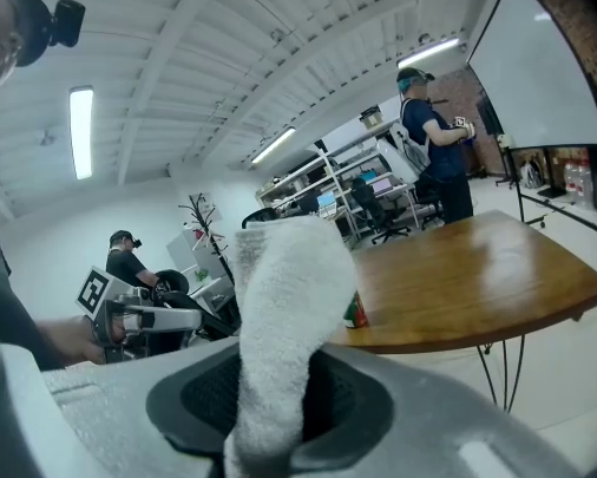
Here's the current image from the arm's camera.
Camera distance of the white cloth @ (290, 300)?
7.2 centimetres.
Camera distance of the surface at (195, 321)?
18.2 centimetres.
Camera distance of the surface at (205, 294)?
198.1 centimetres.
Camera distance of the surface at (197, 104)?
182.3 centimetres.
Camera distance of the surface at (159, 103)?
142.9 centimetres.
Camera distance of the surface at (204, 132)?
247.7 centimetres.
